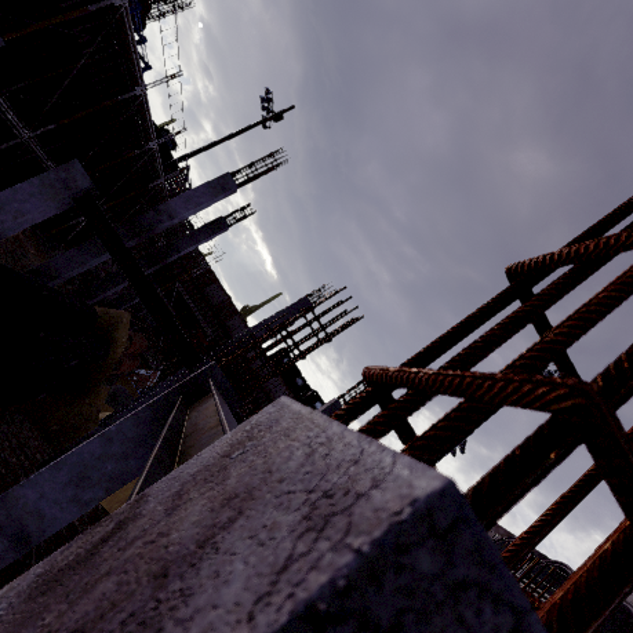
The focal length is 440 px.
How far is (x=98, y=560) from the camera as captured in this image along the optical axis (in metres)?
0.55

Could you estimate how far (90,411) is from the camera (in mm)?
13519

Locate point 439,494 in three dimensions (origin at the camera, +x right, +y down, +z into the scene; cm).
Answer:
(8, 11, 27)

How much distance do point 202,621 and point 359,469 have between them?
15cm

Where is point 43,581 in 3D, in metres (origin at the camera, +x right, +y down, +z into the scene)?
(-0.37, 0.36, 0.61)

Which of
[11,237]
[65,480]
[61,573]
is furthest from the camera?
[11,237]

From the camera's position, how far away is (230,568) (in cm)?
33

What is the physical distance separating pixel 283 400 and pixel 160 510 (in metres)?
0.28

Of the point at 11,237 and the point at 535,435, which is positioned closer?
the point at 535,435

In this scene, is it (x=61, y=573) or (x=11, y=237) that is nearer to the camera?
(x=61, y=573)

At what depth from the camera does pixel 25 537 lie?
451 centimetres

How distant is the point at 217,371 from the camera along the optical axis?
16.7 feet

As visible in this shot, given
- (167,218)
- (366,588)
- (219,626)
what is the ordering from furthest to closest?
(167,218), (219,626), (366,588)

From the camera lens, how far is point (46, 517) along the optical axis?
4563 millimetres

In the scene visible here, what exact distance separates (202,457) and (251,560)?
0.46 meters

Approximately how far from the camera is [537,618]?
0.28m

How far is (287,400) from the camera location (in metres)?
0.79

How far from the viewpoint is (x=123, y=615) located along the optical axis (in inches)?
14.5

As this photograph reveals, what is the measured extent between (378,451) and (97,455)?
5.13m

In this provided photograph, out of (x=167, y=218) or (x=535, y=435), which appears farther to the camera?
(x=167, y=218)

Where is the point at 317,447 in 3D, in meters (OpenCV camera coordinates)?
(0.00, 0.14, 0.47)

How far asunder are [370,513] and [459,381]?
0.88 feet

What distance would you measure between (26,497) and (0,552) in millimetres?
551
